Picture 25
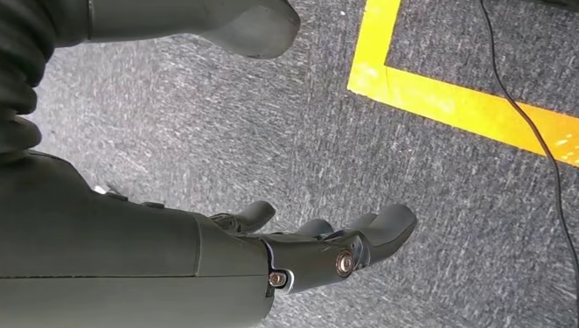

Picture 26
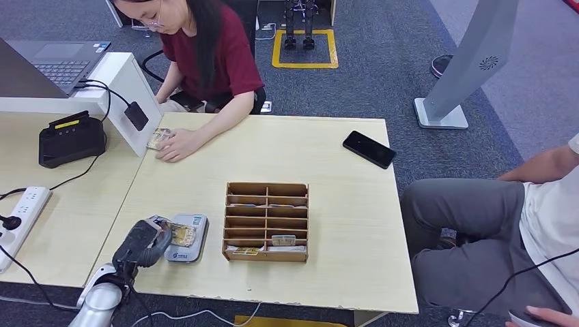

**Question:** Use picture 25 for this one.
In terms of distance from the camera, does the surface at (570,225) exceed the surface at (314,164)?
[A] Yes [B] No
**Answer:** B

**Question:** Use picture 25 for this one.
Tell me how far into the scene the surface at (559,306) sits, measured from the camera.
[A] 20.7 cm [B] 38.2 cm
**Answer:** B

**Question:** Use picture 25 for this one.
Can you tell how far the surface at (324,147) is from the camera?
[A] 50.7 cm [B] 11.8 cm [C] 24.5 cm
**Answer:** A

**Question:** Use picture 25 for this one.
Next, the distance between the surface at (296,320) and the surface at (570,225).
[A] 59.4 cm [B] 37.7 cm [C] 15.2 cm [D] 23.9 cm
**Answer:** B

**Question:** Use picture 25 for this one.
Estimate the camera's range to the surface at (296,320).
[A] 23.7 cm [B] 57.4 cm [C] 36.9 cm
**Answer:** B

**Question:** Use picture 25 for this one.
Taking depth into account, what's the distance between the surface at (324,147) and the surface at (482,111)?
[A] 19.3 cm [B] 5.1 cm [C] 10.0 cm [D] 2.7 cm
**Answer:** A

